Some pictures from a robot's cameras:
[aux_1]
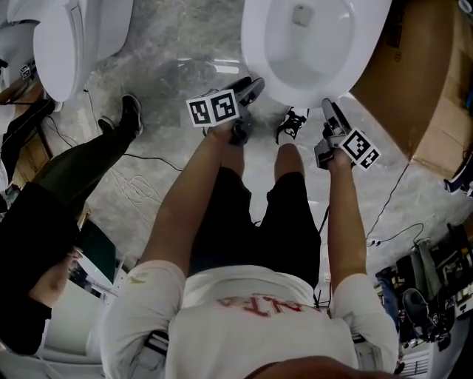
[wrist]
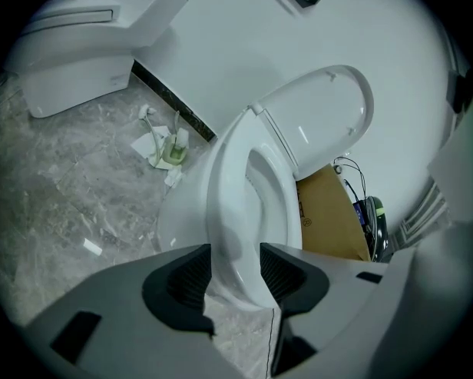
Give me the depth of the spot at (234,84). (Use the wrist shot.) About 53.7 centimetres.
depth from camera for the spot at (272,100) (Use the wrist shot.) About 35.7 centimetres.
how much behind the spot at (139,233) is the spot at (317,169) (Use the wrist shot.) About 8.5 centimetres.
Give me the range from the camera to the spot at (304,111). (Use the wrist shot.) About 36.5 centimetres.
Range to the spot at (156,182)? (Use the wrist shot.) About 49.0 centimetres.
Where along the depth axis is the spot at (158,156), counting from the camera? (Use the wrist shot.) About 51.4 centimetres.
